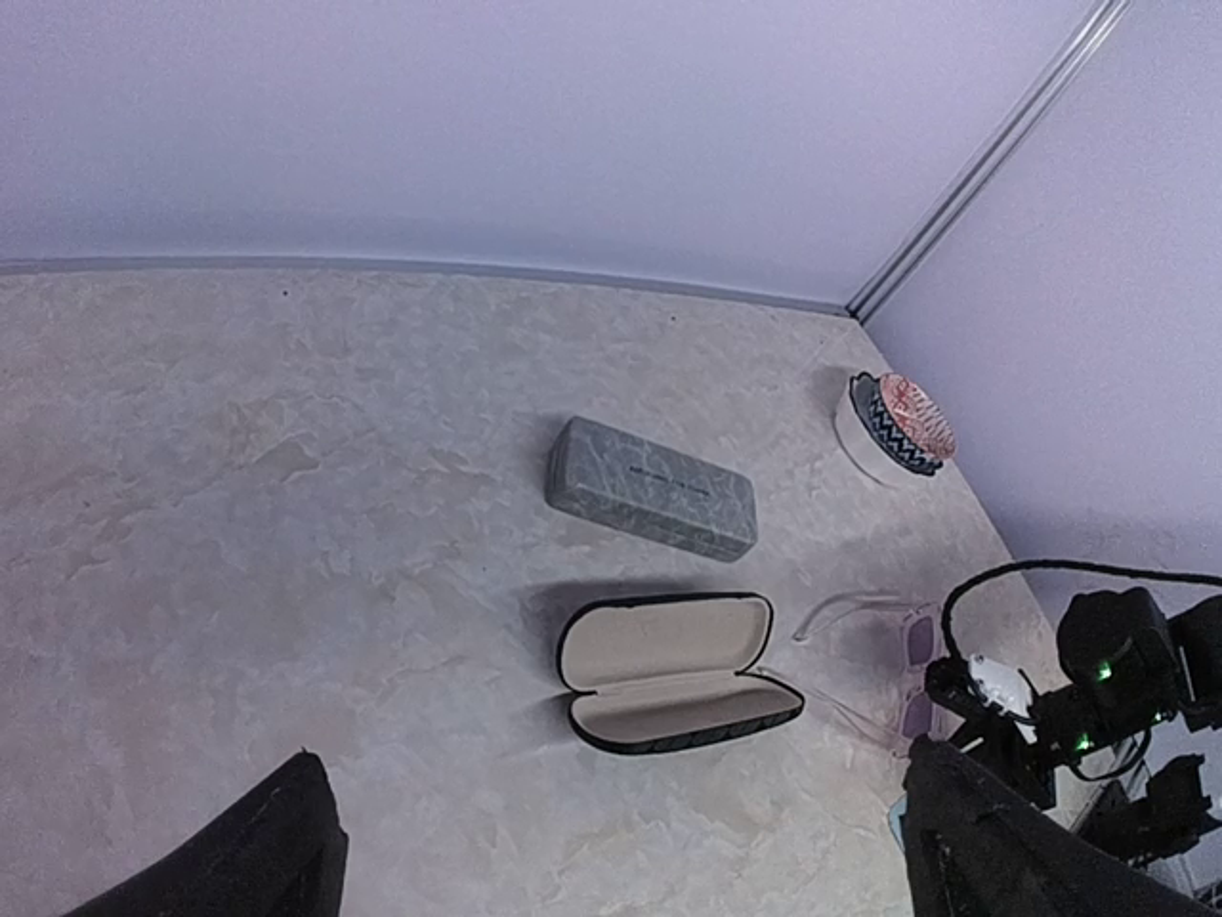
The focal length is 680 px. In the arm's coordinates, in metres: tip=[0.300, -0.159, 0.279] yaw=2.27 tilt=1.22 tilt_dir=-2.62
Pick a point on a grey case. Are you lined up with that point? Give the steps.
Grey case: pixel (617, 478)
Where the gripper would land if lowered vertically: (382, 890)
Gap right in the picture ~ 0.115 m
Gap up in the picture ~ 0.280 m
Picture right, in the arm's axes = (cos(yaw), sin(yaw)) = (cos(2.27), sin(2.27)) = (-0.644, 0.765)
Picture up, in the arm's axes = (-sin(yaw), cos(yaw)) = (-0.765, -0.644)
Move = gap right * picture right + gap up * picture up = 0.115 * (-0.644, 0.765) + 0.280 * (-0.765, -0.644) = (-0.288, -0.092) m
Goal = tip + move = (0.300, -0.159) + (-0.288, -0.092) = (0.012, -0.251) m
Length of the move = sqrt((-0.288)**2 + (-0.092)**2) = 0.302 m
Lined up (within 0.02 m)? 0.302 >= 0.02, so no
